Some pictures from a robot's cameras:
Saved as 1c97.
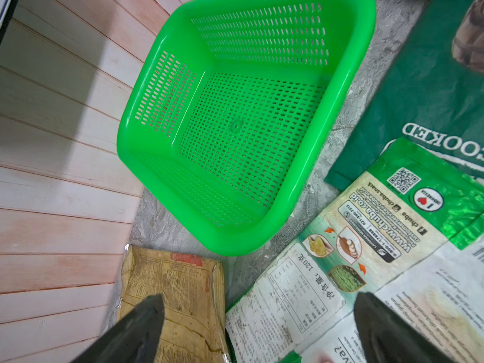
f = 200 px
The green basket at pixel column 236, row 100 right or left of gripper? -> Left
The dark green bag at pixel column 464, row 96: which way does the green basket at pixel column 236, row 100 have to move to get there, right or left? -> Right
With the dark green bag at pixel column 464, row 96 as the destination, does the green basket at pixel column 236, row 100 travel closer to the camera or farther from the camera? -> Closer
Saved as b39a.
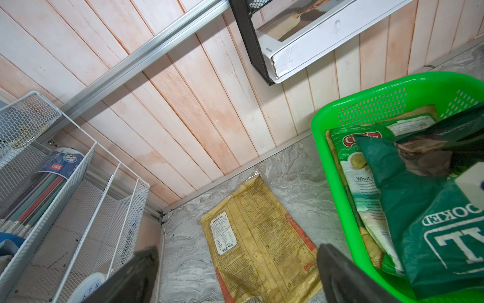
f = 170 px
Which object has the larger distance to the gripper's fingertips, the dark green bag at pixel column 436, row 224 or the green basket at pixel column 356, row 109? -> The green basket
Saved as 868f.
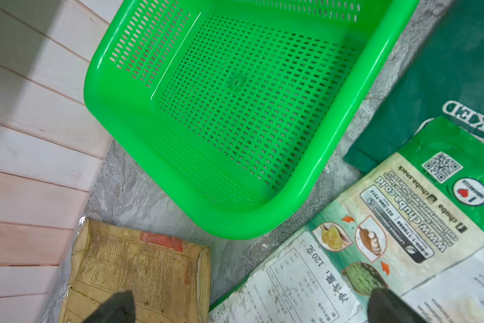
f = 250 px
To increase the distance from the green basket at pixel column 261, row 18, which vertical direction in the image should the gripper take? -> Down
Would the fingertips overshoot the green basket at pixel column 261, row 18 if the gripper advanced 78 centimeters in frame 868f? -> Yes
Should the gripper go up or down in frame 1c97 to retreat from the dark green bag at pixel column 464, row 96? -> Down
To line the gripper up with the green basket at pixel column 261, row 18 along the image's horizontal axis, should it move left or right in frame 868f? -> Right
